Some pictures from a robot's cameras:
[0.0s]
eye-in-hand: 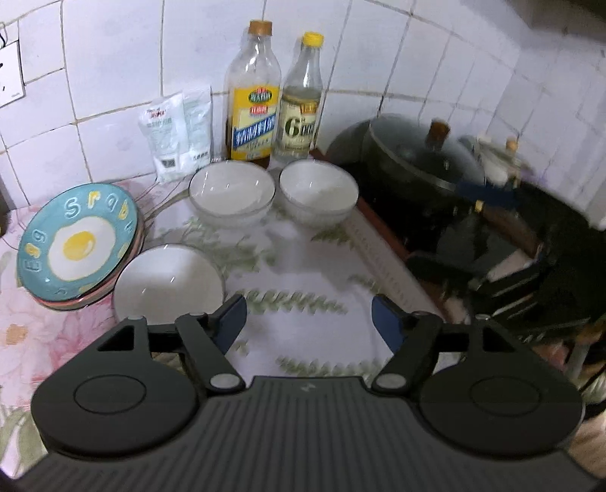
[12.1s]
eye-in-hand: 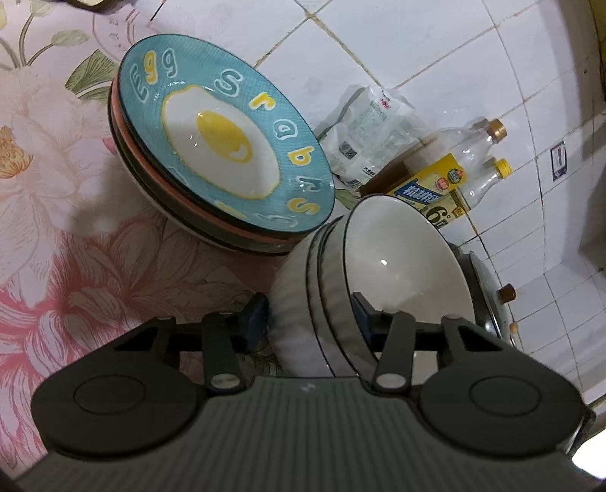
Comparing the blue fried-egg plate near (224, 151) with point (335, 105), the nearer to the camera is the blue fried-egg plate near (224, 151).
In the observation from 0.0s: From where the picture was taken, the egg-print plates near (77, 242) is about 30 cm away.
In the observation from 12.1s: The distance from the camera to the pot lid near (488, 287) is 47 cm.
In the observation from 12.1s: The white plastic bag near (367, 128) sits 33 cm from the camera.
